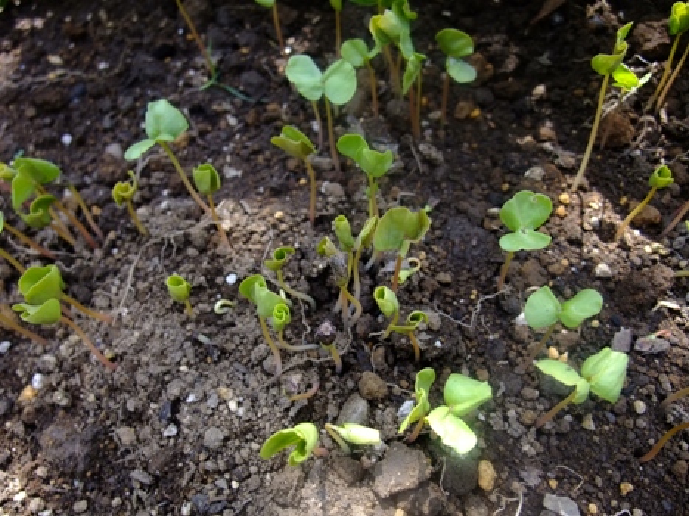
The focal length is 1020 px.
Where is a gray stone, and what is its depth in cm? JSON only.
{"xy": [400, 471], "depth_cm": 32.6}
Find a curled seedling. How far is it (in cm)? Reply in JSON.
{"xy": [163, 136], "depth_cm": 36.1}
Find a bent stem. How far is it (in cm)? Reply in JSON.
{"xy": [593, 134], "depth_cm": 36.7}
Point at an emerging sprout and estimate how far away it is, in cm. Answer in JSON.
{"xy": [523, 226], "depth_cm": 33.4}
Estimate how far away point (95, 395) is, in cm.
35.6
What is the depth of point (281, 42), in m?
0.42
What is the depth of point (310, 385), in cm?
34.7
